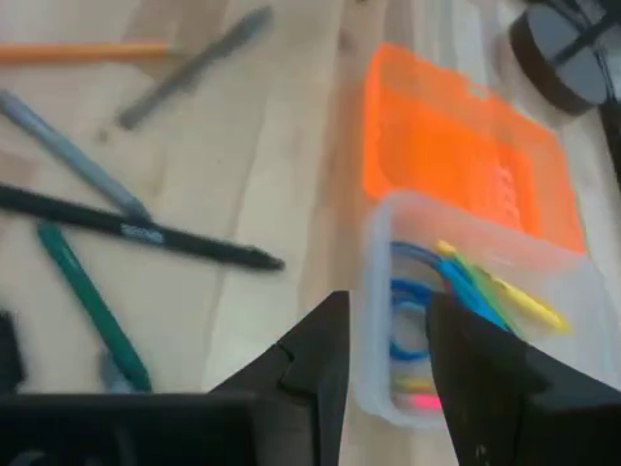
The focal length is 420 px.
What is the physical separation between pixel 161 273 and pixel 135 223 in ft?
0.090

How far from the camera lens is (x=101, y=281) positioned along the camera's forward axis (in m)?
0.202

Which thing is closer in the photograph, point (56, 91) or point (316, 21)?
point (56, 91)

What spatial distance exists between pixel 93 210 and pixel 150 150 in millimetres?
48

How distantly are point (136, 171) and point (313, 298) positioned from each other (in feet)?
0.387

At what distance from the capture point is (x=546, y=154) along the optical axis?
0.390 meters

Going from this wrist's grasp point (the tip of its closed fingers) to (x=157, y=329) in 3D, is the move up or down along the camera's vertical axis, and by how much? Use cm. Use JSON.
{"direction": "down", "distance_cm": 2.6}

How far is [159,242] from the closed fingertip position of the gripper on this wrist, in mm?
143

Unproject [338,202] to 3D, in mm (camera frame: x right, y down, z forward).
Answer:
(19, -20, 281)

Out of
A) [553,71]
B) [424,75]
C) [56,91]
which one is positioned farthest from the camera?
[553,71]

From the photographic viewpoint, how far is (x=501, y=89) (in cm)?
44.2

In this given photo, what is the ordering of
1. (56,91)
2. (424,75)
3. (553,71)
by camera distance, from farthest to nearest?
1. (553,71)
2. (424,75)
3. (56,91)

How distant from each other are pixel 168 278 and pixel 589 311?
317 mm

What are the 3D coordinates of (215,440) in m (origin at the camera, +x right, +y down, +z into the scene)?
(-0.008, 0.018, 0.037)

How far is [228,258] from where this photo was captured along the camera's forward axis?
8.98 inches

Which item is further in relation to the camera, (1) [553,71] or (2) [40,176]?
(1) [553,71]

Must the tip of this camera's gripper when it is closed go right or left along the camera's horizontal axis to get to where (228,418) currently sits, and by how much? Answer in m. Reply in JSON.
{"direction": "left", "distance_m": 0.028}

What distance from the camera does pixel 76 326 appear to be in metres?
0.192

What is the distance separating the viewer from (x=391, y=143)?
1.057 ft

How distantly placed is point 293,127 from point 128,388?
18.4cm

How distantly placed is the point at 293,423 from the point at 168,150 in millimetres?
221

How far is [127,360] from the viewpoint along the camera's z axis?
0.191 m

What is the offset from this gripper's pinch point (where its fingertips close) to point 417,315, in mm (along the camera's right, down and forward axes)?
(47, 33, 155)

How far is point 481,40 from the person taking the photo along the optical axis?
46.2 cm

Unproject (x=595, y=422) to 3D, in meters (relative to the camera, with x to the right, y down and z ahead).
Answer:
(0.031, 0.020, 0.042)

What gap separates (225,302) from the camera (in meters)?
0.223

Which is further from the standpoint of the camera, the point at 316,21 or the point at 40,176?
the point at 316,21
